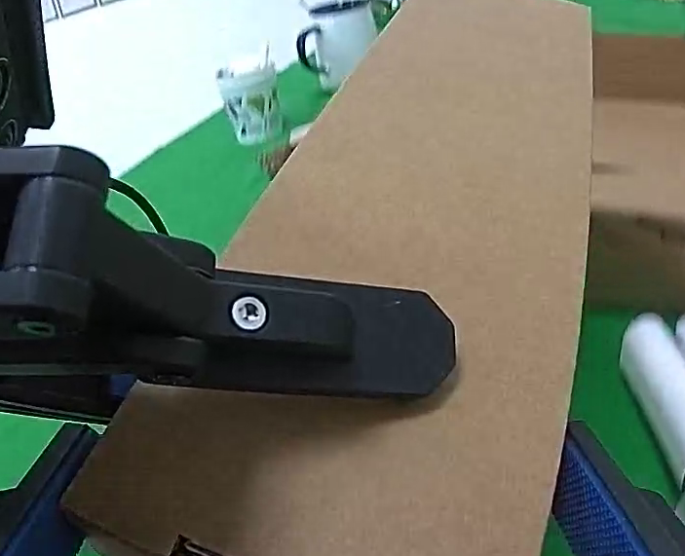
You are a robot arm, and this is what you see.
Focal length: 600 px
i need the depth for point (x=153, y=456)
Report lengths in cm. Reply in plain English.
Point (x=153, y=456) has a depth from the camera of 9.7 centimeters.
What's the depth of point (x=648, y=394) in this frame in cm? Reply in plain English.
From where the picture was taken, point (x=648, y=394) is about 24.6 centimeters away.
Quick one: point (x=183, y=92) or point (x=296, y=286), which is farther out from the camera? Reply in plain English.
Looking at point (x=296, y=286) and point (x=183, y=92), the one further back is point (x=183, y=92).
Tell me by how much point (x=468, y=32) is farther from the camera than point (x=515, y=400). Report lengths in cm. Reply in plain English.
In this image, point (x=468, y=32) is behind point (x=515, y=400) by roughly 9.6 centimeters.
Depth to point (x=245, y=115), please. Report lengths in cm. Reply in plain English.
Seen from the camera, point (x=245, y=115) lies at a depth of 64.8 centimeters.
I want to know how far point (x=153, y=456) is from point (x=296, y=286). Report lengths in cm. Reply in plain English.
As the crow flies, point (x=153, y=456) to point (x=296, y=286) is 4.0 centimeters.
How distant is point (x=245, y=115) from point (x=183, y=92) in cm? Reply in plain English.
Going straight from point (x=183, y=92) to point (x=245, y=115) covers 152.8 centimeters.
